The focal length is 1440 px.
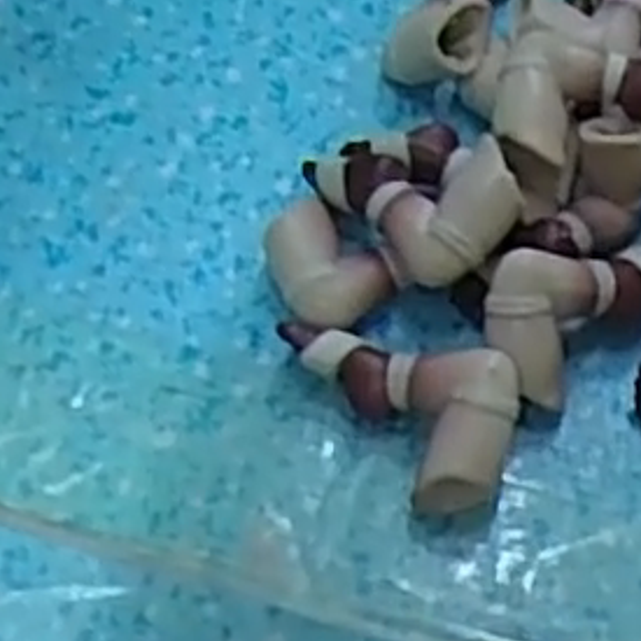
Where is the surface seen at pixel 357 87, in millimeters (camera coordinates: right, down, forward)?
(5, -30, 187)

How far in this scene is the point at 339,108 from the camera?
0.185 meters

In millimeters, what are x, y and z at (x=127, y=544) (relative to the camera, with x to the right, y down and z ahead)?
(-20, 23, 154)

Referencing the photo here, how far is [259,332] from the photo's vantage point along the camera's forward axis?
168 mm

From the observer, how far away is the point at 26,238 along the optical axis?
17.5 centimetres

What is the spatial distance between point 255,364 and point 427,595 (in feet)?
0.110

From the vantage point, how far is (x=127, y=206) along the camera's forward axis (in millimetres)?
177

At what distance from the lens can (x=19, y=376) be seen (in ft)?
0.544

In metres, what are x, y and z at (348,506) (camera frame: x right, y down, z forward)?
(0.003, 0.020, 0.156)

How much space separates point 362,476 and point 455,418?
0.047ft

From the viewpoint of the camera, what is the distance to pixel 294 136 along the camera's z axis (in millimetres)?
183

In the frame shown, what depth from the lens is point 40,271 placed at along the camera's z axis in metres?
0.173

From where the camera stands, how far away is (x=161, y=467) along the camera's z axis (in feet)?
0.521

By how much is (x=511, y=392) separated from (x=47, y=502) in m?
0.051

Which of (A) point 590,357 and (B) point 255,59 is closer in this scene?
(A) point 590,357

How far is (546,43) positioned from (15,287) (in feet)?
0.225

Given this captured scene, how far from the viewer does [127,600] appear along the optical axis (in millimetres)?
151

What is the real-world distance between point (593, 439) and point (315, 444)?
0.031m

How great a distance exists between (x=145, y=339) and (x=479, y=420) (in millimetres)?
42
